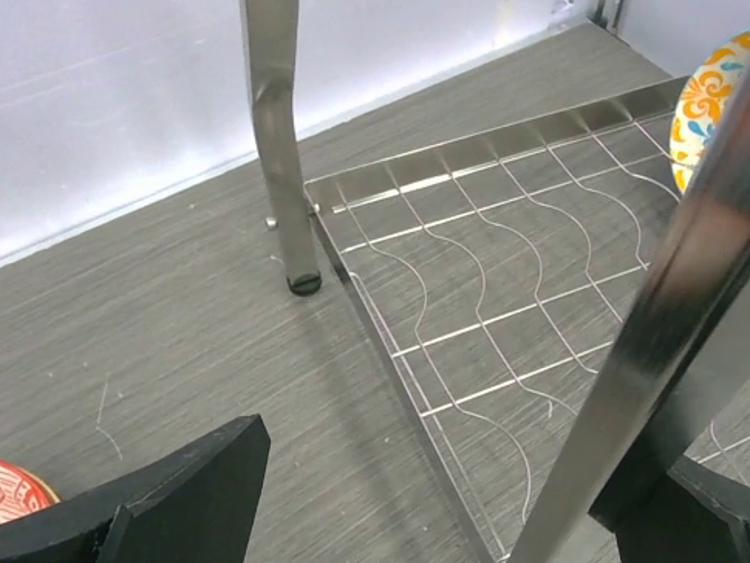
> Find the distance between the yellow patterned bowl located at (710, 87) and the camera. Use a full sentence.
In this image, the depth of the yellow patterned bowl located at (710, 87) is roughly 44.5 cm.
> Looking at the image, how far left or right of the fingertips is the yellow patterned bowl located at (710, 87)? Use a full sentence.
The left/right gap between the gripper fingers and the yellow patterned bowl located at (710, 87) measures 20.1 cm right.
